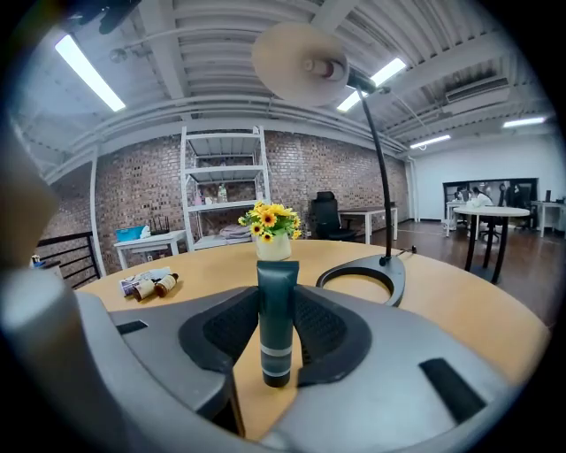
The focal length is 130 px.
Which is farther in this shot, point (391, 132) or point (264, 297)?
point (391, 132)

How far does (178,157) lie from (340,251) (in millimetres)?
2558

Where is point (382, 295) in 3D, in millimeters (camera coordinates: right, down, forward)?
(167, 120, 168)

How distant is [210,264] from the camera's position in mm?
399

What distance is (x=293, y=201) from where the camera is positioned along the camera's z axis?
2.420 metres

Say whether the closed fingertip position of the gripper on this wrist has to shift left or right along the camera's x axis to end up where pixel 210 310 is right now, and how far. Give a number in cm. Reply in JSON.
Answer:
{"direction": "left", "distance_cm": 3.0}

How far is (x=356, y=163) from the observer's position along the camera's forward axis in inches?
115.14

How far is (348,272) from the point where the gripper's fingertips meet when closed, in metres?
0.218

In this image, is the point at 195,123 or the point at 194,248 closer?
the point at 194,248

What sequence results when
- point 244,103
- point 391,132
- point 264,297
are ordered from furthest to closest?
point 391,132 > point 244,103 > point 264,297

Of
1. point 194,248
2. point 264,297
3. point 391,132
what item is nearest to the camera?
point 264,297

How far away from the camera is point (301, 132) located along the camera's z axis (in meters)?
2.390

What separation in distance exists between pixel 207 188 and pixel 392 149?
17.574ft

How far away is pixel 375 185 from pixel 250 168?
343.4 cm

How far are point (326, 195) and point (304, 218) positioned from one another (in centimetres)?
58.0

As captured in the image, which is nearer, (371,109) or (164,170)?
(164,170)

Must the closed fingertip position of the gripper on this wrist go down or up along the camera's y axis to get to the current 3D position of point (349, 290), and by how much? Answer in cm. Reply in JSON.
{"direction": "down", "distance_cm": 6.9}

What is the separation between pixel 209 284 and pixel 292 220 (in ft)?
0.906

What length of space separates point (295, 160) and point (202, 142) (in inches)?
64.68

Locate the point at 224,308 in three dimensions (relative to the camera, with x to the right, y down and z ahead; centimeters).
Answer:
(-3.1, 4.9, 6.4)

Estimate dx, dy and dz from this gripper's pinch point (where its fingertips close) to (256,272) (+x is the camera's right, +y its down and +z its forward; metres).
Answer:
(-0.053, 0.080, 0.217)

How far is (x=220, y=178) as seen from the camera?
1.813m

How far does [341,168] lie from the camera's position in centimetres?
276.7

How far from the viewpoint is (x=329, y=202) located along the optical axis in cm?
225.9

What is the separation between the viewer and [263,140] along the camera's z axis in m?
1.550

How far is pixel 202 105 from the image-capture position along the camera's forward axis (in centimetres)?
145.2

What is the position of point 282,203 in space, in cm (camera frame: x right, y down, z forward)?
(5.3, -31.5, 235.7)
